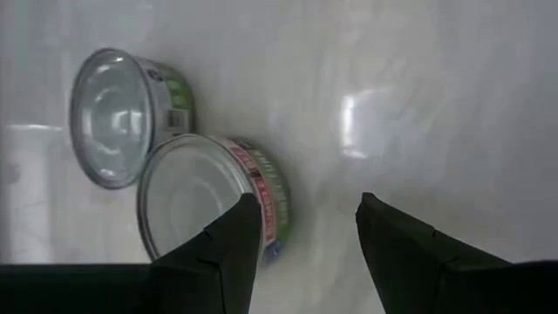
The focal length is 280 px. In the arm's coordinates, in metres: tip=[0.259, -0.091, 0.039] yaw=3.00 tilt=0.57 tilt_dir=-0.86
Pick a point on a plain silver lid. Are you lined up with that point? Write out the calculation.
Plain silver lid: at (111, 113)
Going straight down, the gripper lands at: (333, 198)
Offset right in the image ≈ -0.132 m
Offset up in the image ≈ 0.049 m
Image right, in the arm's axes = (cos(yaw), sin(yaw)) = (cos(3.00), sin(3.00)) = (-0.990, 0.141)
Image up, in the arm's axes = (-sin(yaw), cos(yaw)) = (-0.141, -0.990)
Move = offset right · image right + offset up · image up = -0.132 · (-0.990, 0.141) + 0.049 · (-0.141, -0.990) = (0.124, -0.067) m
Target = tip + move = (0.259, -0.091) + (0.124, -0.067) = (0.383, -0.158) m
Length of the move = √(0.124² + (-0.067)²) = 0.141 m
Lined up (within 0.02 m)? 0.141 ≥ 0.02, so no
